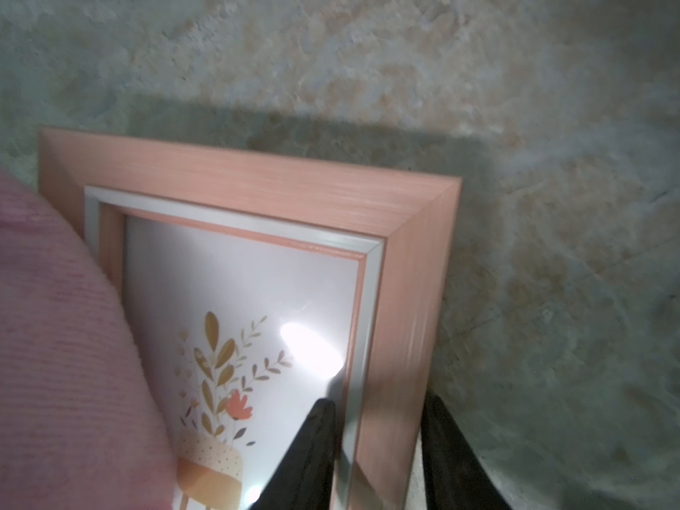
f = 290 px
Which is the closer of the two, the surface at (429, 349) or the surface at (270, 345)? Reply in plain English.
In this photo, of the surface at (429, 349) and the surface at (270, 345), the one closer to the camera is the surface at (429, 349).
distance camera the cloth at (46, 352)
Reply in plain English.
The cloth at (46, 352) sits 8.4 cm from the camera.
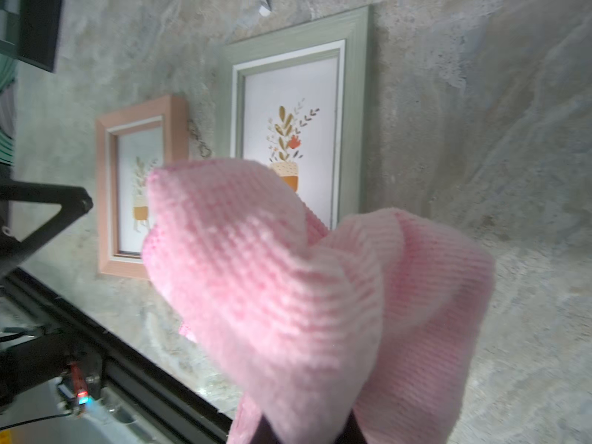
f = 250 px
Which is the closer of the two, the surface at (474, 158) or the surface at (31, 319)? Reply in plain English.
In this photo, of the surface at (474, 158) and the surface at (31, 319), the one closer to the camera is the surface at (474, 158).
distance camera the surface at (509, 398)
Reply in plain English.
The surface at (509, 398) sits 17.0 cm from the camera.
